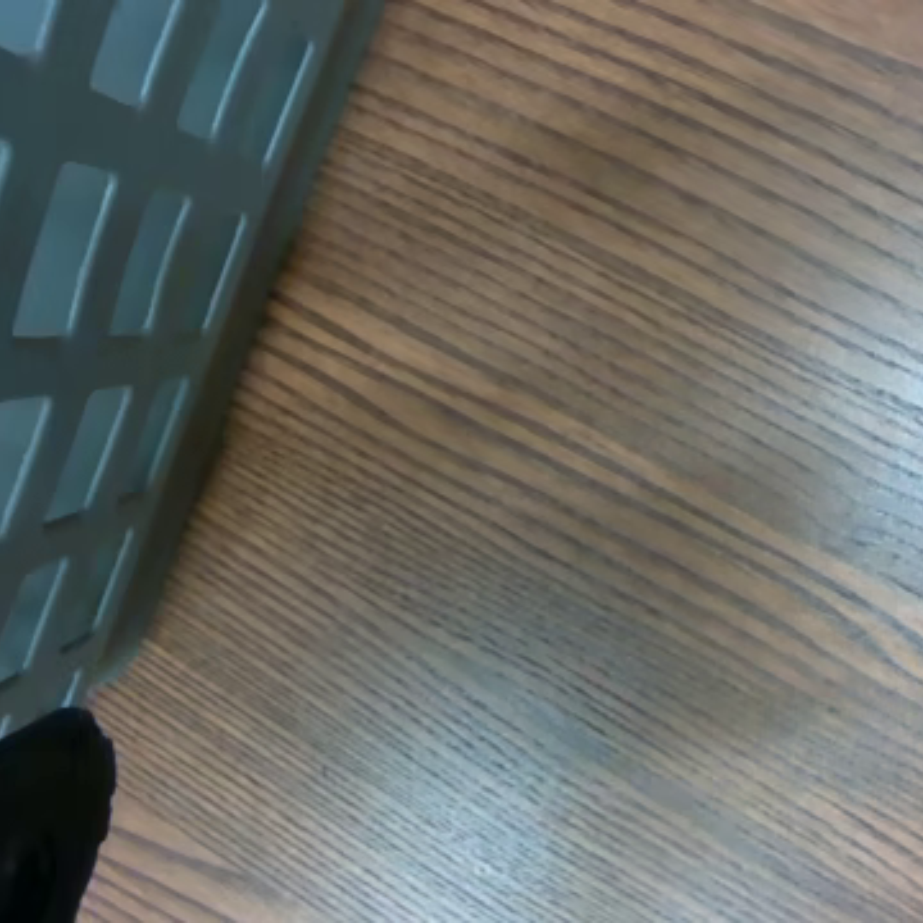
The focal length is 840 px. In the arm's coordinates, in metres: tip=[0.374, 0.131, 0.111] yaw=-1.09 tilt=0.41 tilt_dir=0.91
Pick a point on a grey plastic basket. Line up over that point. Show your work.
Grey plastic basket: at (21, 165)
Going straight down, the gripper lands at: (630, 561)
Offset right in the image: about -0.073 m
Offset up in the image: about 0.071 m
Image right, in the arm's axes = (cos(yaw), sin(yaw)) = (cos(-1.09), sin(-1.09)) = (0.462, -0.887)
Image up, in the arm's axes = (-sin(yaw), cos(yaw)) = (0.887, 0.462)
Move = offset right * image right + offset up * image up = -0.073 * (0.462, -0.887) + 0.071 * (0.887, 0.462) = (0.029, 0.098) m
Target = tip + move = (0.374, 0.131) + (0.029, 0.098) = (0.403, 0.229) m
Length of the move = sqrt(0.029^2 + 0.098^2) = 0.102 m
Already lined up (within 0.02 m)? 0.102 >= 0.02, so no
